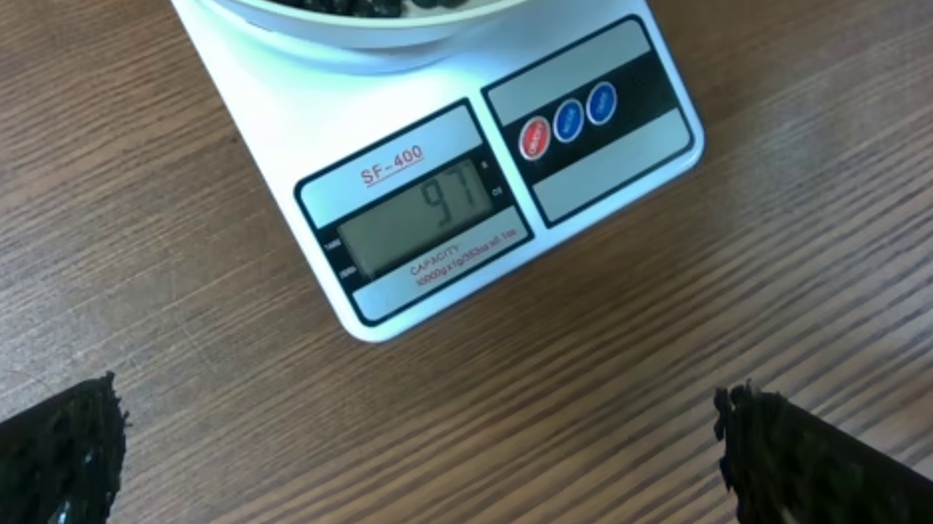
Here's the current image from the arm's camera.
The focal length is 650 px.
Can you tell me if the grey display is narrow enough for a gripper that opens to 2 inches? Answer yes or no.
yes
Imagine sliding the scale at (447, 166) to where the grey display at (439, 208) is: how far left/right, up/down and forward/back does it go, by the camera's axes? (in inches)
left 0.1, down 0.6 and back 0.0
